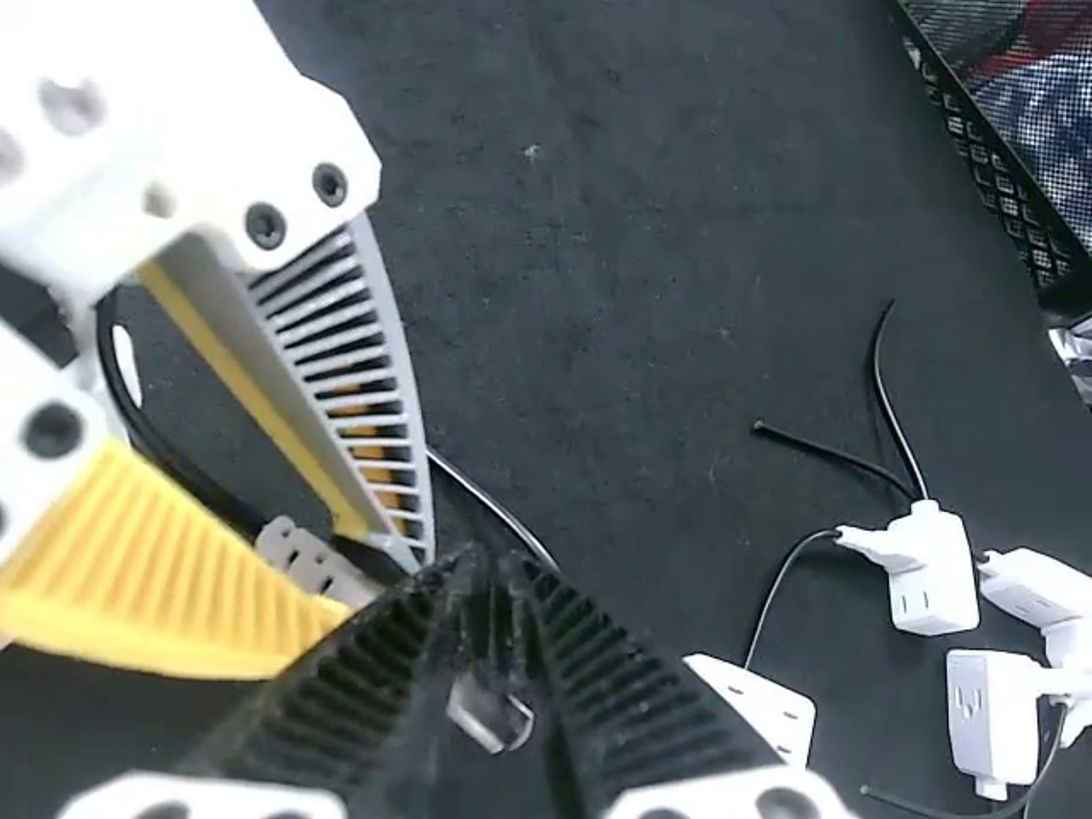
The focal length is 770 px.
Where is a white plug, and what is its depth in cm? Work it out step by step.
Position in the image: (923, 550)
Opposite edges: (896, 519), (934, 634)
Apparent span = √((934 − 896)² + (634 − 519)²) = 121 px
Physical span ≈ 4.9 cm
Distance from the camera = focal length × physical span ÷ apparent span = 770 × 4.9 ÷ 121 = 31.2 cm
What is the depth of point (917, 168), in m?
0.41
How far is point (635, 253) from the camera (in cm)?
32.9
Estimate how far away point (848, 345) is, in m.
0.36
